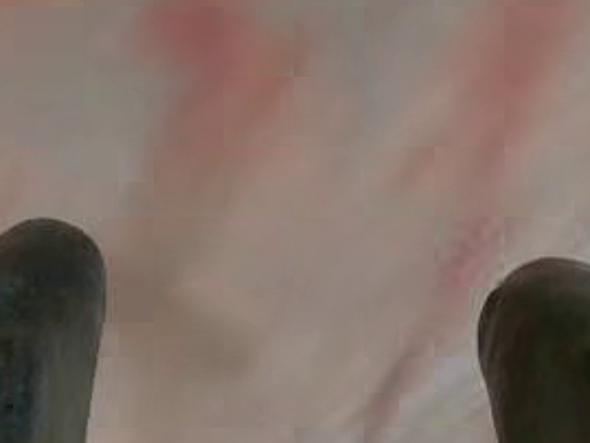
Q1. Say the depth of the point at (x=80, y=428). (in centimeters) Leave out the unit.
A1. 8.4

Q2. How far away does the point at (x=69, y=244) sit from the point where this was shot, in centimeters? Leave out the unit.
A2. 9.3

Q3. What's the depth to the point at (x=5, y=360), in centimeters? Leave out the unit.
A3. 6.6

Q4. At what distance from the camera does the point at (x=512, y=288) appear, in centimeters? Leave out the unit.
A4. 9.8

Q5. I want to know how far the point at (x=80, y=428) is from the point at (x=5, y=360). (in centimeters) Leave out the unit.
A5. 2.1

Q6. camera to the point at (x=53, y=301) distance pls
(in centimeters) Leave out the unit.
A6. 7.9

